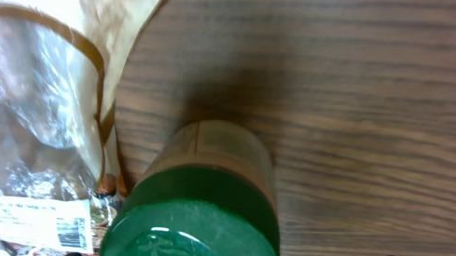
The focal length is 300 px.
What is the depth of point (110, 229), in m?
0.101
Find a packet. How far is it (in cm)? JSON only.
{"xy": [38, 47], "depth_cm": 13.1}
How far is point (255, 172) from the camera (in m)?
0.131
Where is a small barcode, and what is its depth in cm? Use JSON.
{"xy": [71, 229], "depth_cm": 16.8}
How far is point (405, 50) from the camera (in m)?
0.152
